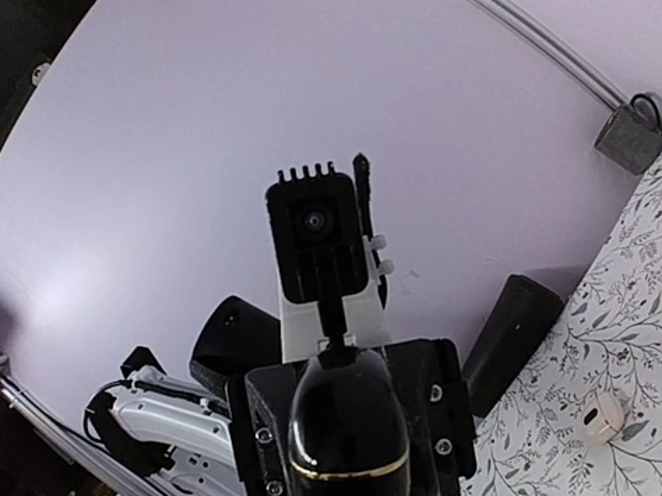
Checking: how far is the spot at pixel (24, 59) from my camera right now?
Options: 19 inches | 40 inches | 9 inches | 84 inches

84 inches

Is the spot at pixel (140, 460) or is the spot at pixel (203, 90) the farther one from the camera?
Options: the spot at pixel (203, 90) | the spot at pixel (140, 460)

the spot at pixel (203, 90)

Which object has the greater depth, the spot at pixel (3, 348) or the spot at pixel (553, 479)?
Options: the spot at pixel (3, 348) | the spot at pixel (553, 479)

the spot at pixel (3, 348)

